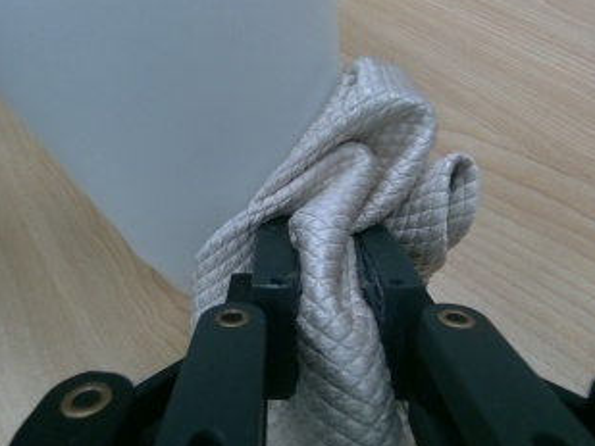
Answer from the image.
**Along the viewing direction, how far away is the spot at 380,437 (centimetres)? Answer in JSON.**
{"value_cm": 7.4}

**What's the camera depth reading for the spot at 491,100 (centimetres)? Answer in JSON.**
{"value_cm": 18.6}

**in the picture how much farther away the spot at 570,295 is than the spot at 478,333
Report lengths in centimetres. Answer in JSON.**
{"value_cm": 7.1}

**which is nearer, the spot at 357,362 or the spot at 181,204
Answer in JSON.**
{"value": "spot at 357,362"}

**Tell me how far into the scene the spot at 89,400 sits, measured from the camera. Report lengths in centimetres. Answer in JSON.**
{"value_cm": 5.6}

